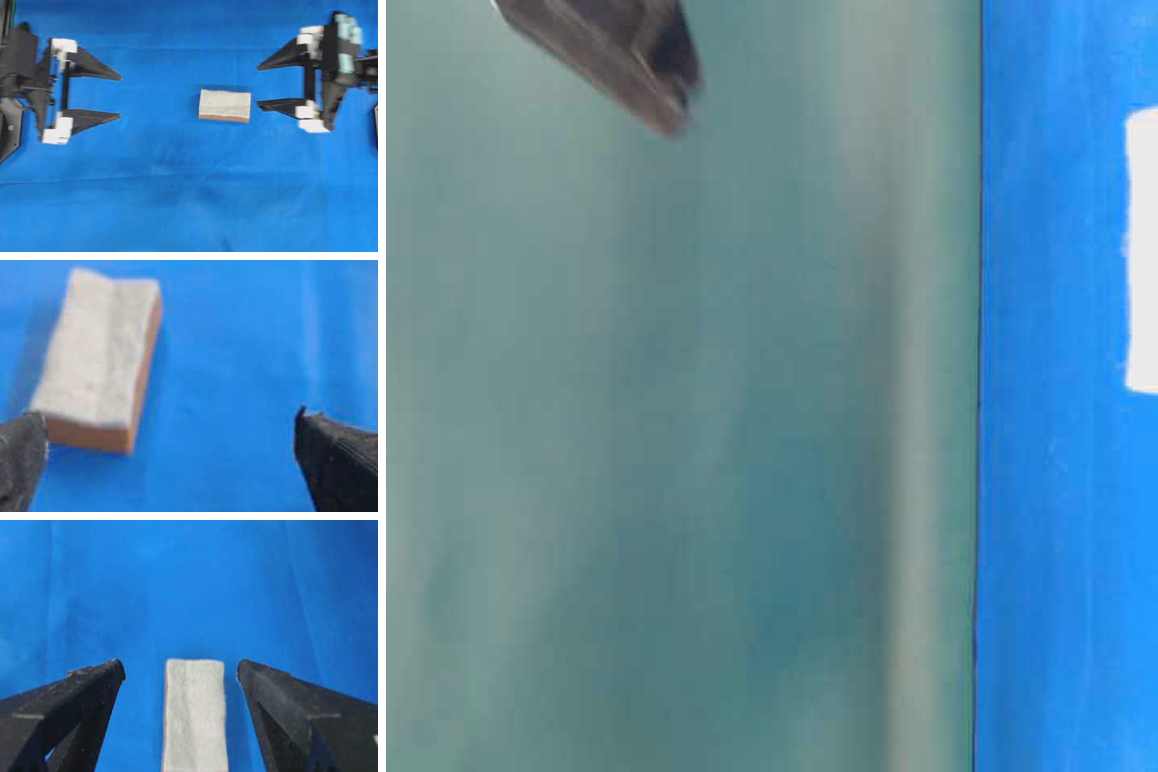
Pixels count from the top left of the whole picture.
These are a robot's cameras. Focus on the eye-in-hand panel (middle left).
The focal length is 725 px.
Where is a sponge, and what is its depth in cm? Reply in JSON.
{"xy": [96, 362], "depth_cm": 38.0}
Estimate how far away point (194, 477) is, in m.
0.38
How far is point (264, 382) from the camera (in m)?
0.42
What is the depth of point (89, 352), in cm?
38.3
